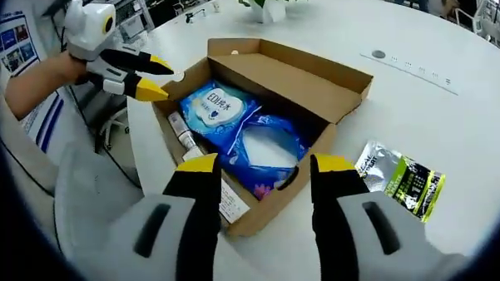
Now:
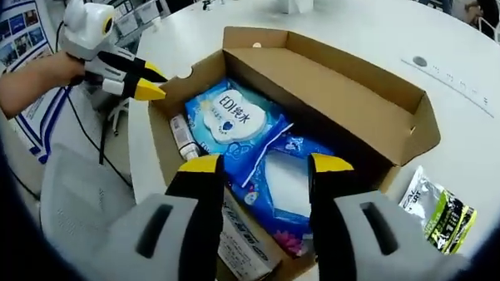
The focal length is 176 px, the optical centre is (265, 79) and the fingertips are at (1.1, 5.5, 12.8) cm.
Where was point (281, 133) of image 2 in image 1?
[253, 113]
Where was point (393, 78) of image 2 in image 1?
[345, 69]
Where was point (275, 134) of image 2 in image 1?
[249, 114]
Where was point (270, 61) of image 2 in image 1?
[246, 64]
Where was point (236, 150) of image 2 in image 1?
[222, 130]
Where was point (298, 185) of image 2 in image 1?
[266, 146]
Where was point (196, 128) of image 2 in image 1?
[190, 120]
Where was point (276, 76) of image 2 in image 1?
[251, 75]
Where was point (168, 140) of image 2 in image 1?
[169, 130]
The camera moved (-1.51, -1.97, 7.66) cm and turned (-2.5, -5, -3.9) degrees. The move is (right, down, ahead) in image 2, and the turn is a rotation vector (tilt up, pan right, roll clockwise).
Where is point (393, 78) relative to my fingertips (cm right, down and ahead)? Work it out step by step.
Match in image 1: (345, 69)
Lens distortion: too large to triangulate
Depth by eye ≈ 21.1 cm
Right of the camera ≈ 19.1 cm
Down from the camera ≈ -0.1 cm
From the fingertips = (right, down, depth) − fingertips = (19.1, -0.1, 21.1) − (1.1, 5.5, 12.8) = (18.0, -5.6, 8.3) cm
Between the fingers? no
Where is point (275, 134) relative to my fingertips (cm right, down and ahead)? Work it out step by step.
Match in image 1: (249, 114)
Lens distortion: small
With the camera's turn undone = (249, 114) rotated by (2.5, 5, 3.9) degrees = (262, 105)
Shift in y = 105 − 134 = -29 px
Pixels from centre = 105 − 79 = 26 px
Depth = (focal length × move down − pixels from centre × move ahead) / shift = (176 × (-1.97) − 26 × 7.66) / (-29) = (-346.72 − 199.16) / (-29) = -545.88 / (-29) = 18.8 cm
Right of the camera ≈ 1.2 cm
Down from the camera ≈ 6.1 cm
From the fingertips = (right, down, depth) − fingertips = (1.2, 6.1, 18.8) − (1.1, 5.5, 12.8) = (0.1, 0.6, 6.0) cm
Between the fingers? no
